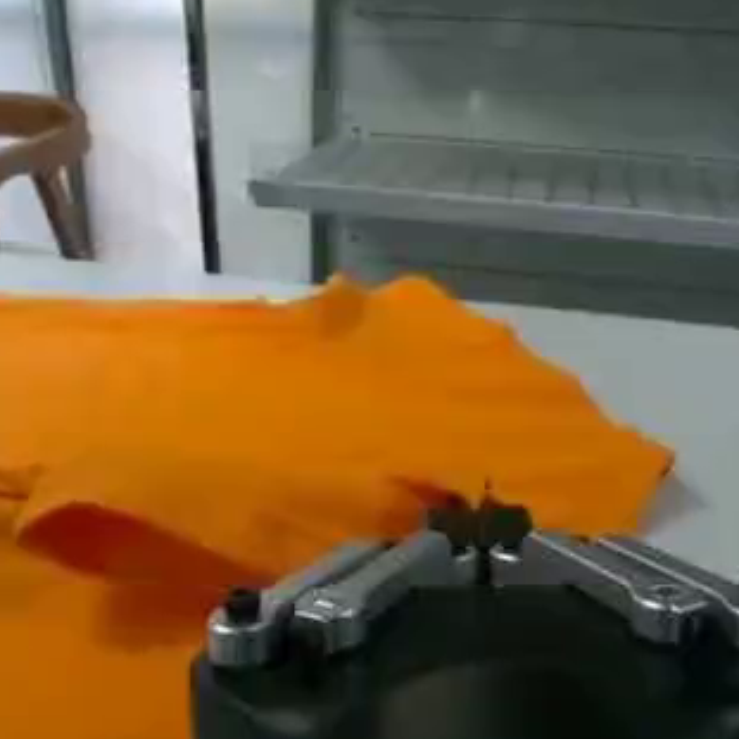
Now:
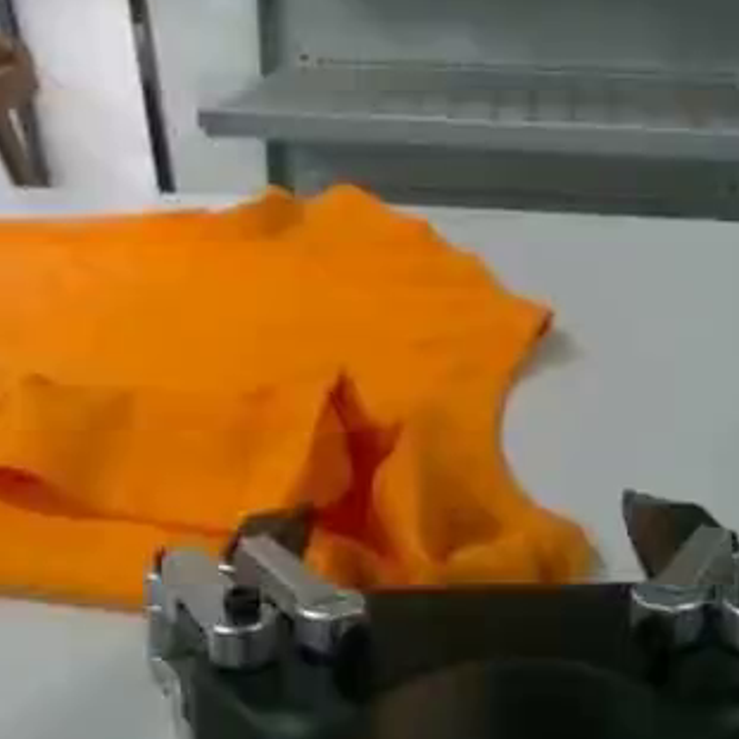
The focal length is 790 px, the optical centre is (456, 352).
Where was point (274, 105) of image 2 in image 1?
[326, 178]
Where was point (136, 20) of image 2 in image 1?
[195, 87]
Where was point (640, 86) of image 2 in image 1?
[699, 174]
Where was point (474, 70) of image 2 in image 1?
[528, 150]
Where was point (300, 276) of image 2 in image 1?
[372, 382]
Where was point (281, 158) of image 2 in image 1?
[326, 227]
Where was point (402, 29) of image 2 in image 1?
[457, 107]
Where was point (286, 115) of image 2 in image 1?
[338, 189]
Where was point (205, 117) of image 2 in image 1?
[255, 187]
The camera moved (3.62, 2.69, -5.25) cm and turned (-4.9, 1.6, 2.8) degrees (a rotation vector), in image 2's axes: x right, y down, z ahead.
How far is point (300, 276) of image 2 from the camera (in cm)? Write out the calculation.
In image 1: (372, 382)
Lens distortion: small
With the camera's turn undone = (372, 382) rotated by (4.9, -1.6, -2.8) degrees = (350, 319)
Shift in x = 350 - 300 = 50 px
Pixels from centre = 350 - 456 = -106 px
Depth = (focal length * move right - pixels from centre * move ahead) / shift = (790 * 3.62 - (-106) * (-5.25)) / 50 = (2859.8 - 556.5) / 50 = 2303.3 / 50 = 46.1 cm
